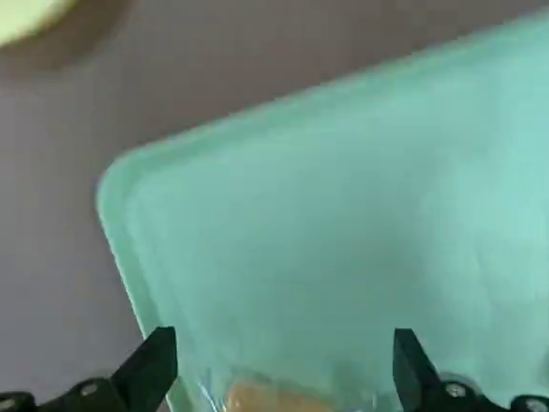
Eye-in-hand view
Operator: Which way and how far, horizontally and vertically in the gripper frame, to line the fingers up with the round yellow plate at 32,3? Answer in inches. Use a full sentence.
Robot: The sideways and vertical offset from the gripper's axis to the round yellow plate at 32,3 is 6.4 inches left and 6.7 inches up.
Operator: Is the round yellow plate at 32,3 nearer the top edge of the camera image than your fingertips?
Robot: Yes.
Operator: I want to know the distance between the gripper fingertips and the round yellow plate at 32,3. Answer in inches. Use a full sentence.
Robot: Right now, the round yellow plate at 32,3 is 10.0 inches from the gripper tips.
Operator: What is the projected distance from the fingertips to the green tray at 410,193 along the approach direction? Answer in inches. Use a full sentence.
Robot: Along the tool axis, the green tray at 410,193 sits beyond the tool tip by 3.4 inches.
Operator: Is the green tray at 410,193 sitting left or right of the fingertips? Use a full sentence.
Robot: To reach the green tray at 410,193, the hand has to go right.
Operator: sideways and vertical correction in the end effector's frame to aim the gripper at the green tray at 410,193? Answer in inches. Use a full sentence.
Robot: Aligning the claw with the green tray at 410,193 in gripper coordinates takes 2.8 inches right and 2.1 inches up.
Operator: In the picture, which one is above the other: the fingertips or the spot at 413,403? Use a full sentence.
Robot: In the picture, the fingertips are above the spot at 413,403.
